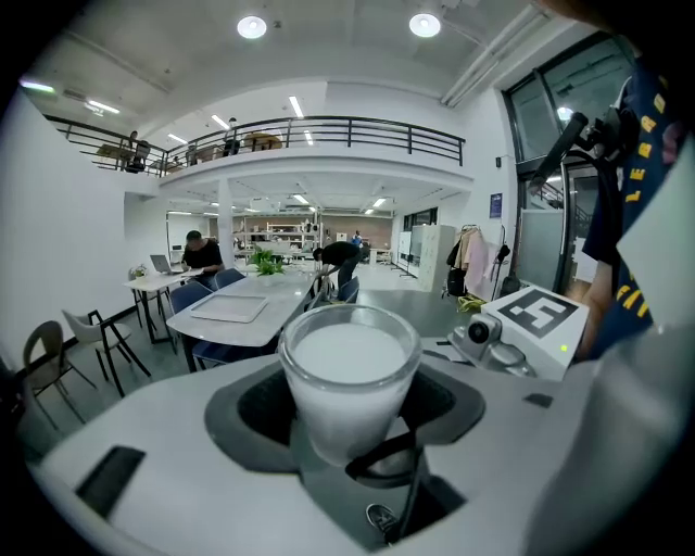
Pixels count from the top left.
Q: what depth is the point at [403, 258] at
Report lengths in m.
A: 6.240 metres.
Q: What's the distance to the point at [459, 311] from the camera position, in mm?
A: 2662 millimetres.
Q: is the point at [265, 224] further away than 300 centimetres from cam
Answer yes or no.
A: Yes.
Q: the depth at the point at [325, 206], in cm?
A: 581.1 centimetres.
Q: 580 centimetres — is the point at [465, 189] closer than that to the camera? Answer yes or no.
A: Yes.
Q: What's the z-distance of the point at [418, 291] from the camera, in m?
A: 3.988 metres.
